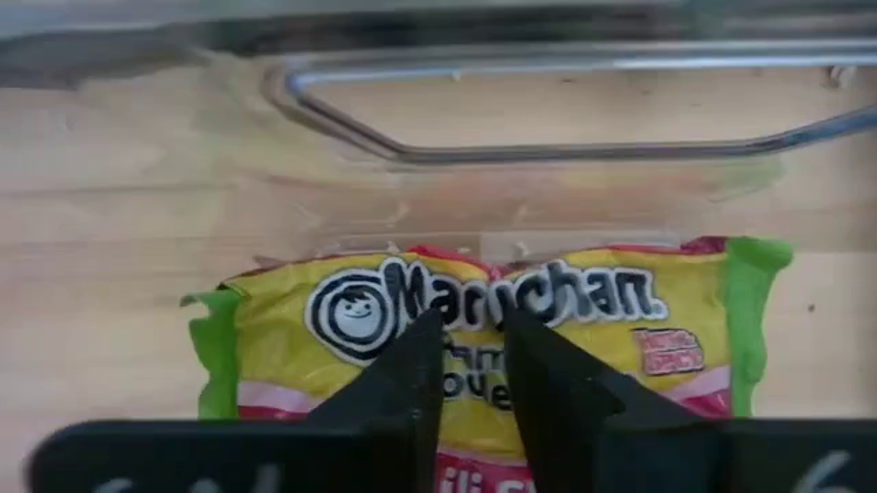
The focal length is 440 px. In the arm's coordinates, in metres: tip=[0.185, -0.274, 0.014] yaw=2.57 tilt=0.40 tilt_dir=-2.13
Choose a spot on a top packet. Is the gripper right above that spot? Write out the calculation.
Top packet: at (589, 308)
Going straight down, the gripper lands at: (477, 324)
Gap right in the picture ≈ 0.027 m
Gap up in the picture ≈ 0.004 m
Picture right, in the arm's axes = (cos(yaw), sin(yaw)) = (cos(2.57), sin(2.57)) = (-0.841, 0.541)
Picture up, in the arm's axes = (-sin(yaw), cos(yaw)) = (-0.541, -0.841)
Move = gap right × picture right + gap up × picture up = 0.027 × (-0.841, 0.541) + 0.004 × (-0.541, -0.841) = (-0.025, 0.011) m
Target = tip + move = (0.185, -0.274) + (-0.025, 0.011) = (0.160, -0.263) m
Length of the move = √((-0.025)² + 0.011²) = 0.027 m
Lined up (within 0.02 m)? 0.027 ≥ 0.02, so no
